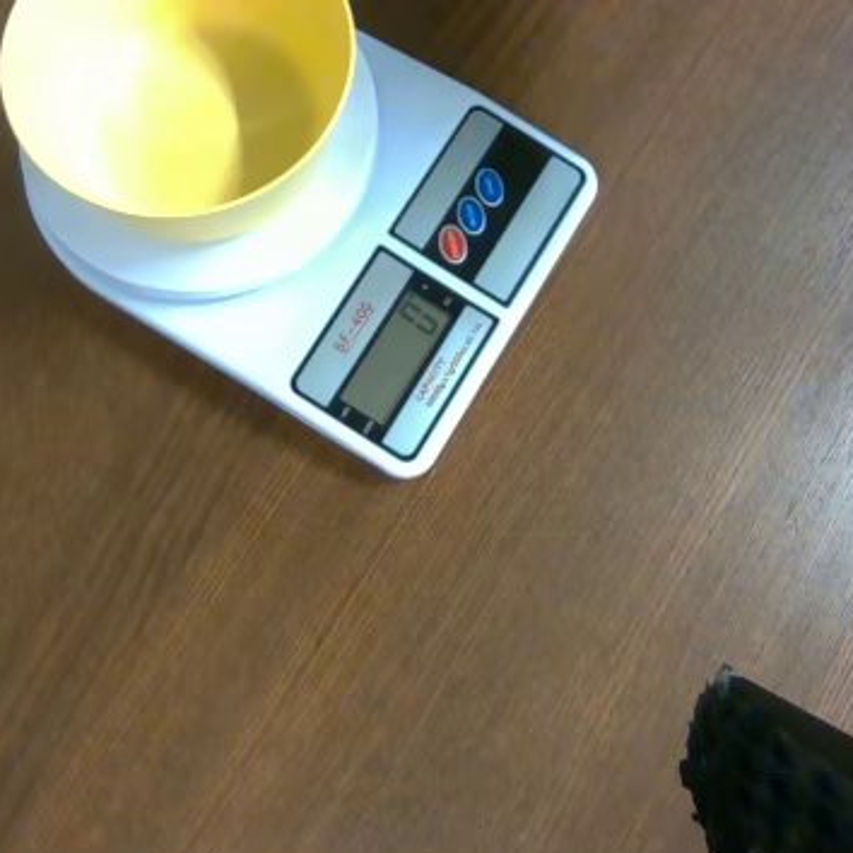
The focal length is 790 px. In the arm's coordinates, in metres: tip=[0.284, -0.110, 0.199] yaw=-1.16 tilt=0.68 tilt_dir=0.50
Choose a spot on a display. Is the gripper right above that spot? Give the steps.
Display: at (379, 384)
Going straight down, the gripper lands at: (378, 642)
Gap right in the picture ≈ 0.002 m
Gap up in the picture ≈ 0.096 m
Picture right, in the arm's axes = (cos(yaw), sin(yaw)) = (cos(-1.16), sin(-1.16)) = (0.399, -0.917)
Picture up, in the arm's axes = (-sin(yaw), cos(yaw)) = (0.917, 0.399)
Move = gap right × picture right + gap up × picture up = 0.002 × (0.399, -0.917) + 0.096 × (0.917, 0.399) = (0.089, 0.036) m
Goal = tip + move = (0.284, -0.110) + (0.089, 0.036) = (0.373, -0.074) m
Length of the move = √(0.089² + 0.036²) = 0.096 m
Lined up (within 0.02 m)? 0.096 ≥ 0.02, so no
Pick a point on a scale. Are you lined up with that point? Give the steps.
Scale: at (353, 309)
Going straight down, the gripper lands at: (378, 642)
Gap right in the picture ≈ -0.008 m
Gap up in the picture ≈ 0.126 m
Picture right, in the arm's axes = (cos(yaw), sin(yaw)) = (cos(-1.16), sin(-1.16)) = (0.399, -0.917)
Picture up, in the arm's axes = (-sin(yaw), cos(yaw)) = (0.917, 0.399)
Move = gap right × picture right + gap up × picture up = -0.008 × (0.399, -0.917) + 0.126 × (0.917, 0.399) = (0.112, 0.058) m
Goal = tip + move = (0.284, -0.110) + (0.112, 0.058) = (0.396, -0.052) m
Length of the move = √(0.112² + 0.058²) = 0.126 m
Lined up (within 0.02 m)? 0.126 ≥ 0.02, so no
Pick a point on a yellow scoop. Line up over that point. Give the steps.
Yellow scoop: at (172, 95)
Going straight down, the gripper lands at: (378, 642)
Gap right in the picture ≈ -0.077 m
Gap up in the picture ≈ 0.206 m
Picture right, in the arm's axes = (cos(yaw), sin(yaw)) = (cos(-1.16), sin(-1.16)) = (0.399, -0.917)
Picture up, in the arm's axes = (-sin(yaw), cos(yaw)) = (0.917, 0.399)
Move = gap right × picture right + gap up × picture up = -0.077 × (0.399, -0.917) + 0.206 × (0.917, 0.399) = (0.158, 0.153) m
Goal = tip + move = (0.284, -0.110) + (0.158, 0.153) = (0.442, 0.043) m
Length of the move = √(0.158² + 0.153²) = 0.220 m
Lined up to begin with (within 0.02 m)? 0.220 ≥ 0.02, so no
